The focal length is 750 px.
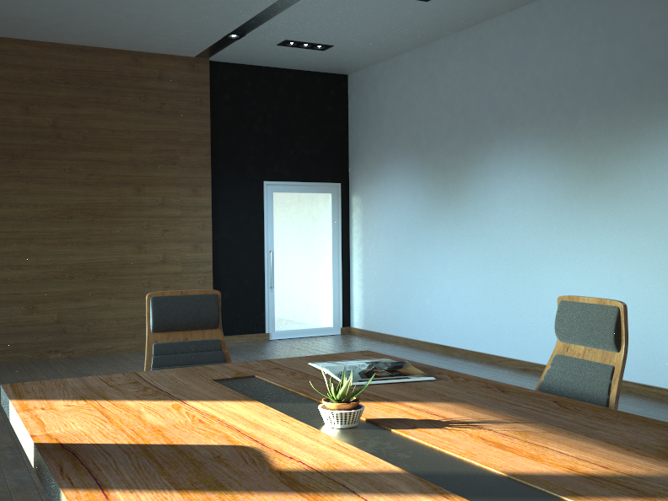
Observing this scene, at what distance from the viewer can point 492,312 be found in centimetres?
817

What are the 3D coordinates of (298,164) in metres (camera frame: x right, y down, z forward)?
(-0.50, -1.19, 10.35)

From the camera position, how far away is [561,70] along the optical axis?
7.28 meters

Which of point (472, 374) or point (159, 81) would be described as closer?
point (472, 374)

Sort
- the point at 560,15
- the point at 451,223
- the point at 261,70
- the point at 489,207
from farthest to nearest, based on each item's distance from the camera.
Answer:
the point at 261,70, the point at 451,223, the point at 489,207, the point at 560,15

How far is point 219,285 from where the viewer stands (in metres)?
9.80

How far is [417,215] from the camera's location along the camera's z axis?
30.6ft

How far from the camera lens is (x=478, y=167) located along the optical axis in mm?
8331

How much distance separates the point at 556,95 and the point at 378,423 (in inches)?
226

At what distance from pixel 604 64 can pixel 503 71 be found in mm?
1319

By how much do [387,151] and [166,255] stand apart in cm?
318

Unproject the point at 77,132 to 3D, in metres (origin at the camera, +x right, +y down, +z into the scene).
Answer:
(-3.06, -1.40, 8.78)

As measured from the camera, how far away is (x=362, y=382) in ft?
9.78

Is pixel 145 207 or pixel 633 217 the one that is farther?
pixel 145 207

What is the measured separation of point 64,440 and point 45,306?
6955mm

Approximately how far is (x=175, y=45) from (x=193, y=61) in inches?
22.6

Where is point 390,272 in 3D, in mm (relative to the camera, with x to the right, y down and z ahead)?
(736, 295, 9890)

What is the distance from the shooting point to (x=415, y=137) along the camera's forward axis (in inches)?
368

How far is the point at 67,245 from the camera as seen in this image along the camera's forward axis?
874 cm

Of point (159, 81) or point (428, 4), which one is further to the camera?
point (159, 81)

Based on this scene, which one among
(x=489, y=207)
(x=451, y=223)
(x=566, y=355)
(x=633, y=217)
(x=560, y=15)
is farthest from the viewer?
(x=451, y=223)

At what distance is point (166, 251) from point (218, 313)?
565 cm

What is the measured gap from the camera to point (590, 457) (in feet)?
6.56
